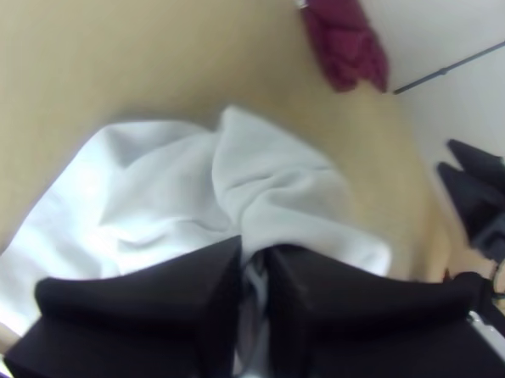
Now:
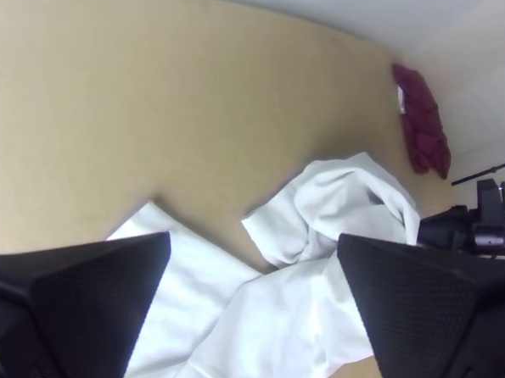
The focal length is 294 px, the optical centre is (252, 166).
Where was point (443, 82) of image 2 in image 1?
out of view
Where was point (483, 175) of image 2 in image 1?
[434, 78]
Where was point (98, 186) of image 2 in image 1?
out of view
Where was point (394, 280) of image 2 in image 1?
on the gripper
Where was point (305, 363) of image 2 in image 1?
out of view
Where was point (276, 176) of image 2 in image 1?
[24, 184]
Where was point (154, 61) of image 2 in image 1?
out of view
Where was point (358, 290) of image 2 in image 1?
on the gripper
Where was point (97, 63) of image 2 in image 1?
out of view
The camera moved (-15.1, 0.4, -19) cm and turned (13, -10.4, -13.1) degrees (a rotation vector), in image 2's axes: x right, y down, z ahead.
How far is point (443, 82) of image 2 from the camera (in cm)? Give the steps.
Match in image 1: out of view, so can't triangulate
Estimated depth ~ 133.0 cm
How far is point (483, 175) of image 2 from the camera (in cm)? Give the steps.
Match in image 1: (434, 78)
Lens distortion: too large to triangulate
Estimated depth ~ 106.0 cm
